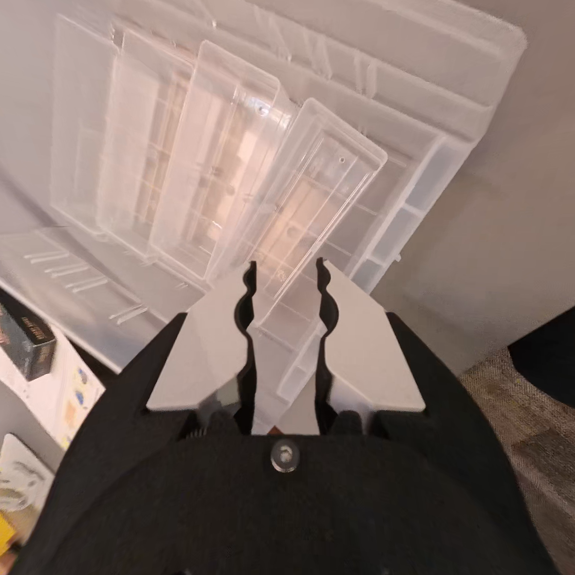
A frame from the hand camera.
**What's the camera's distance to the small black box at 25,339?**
about 29.8 cm

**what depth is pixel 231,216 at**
about 21.2 cm

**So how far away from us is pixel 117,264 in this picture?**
about 23.5 cm

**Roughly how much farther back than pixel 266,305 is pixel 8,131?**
about 4.0 cm

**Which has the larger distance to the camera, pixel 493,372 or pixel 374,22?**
pixel 493,372

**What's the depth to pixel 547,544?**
about 95.9 cm

